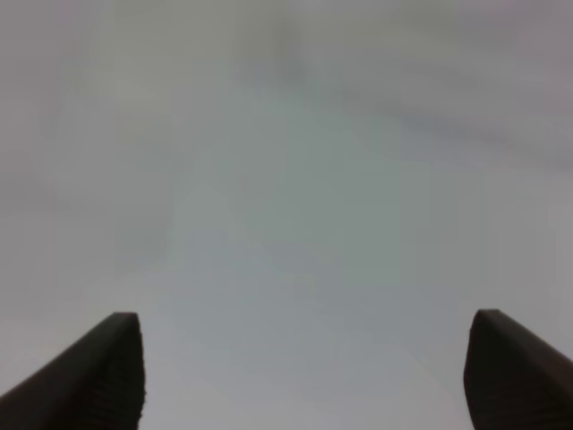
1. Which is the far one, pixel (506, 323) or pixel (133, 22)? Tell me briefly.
Pixel (133, 22), I'd say.
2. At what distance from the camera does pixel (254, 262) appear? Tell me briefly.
Looks like 9.0 inches.
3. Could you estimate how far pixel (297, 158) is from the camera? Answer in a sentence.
It's roughly 9.0 inches from the lens.
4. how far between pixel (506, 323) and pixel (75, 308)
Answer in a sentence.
The distance is about 7.0 inches.
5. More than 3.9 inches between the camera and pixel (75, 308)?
yes
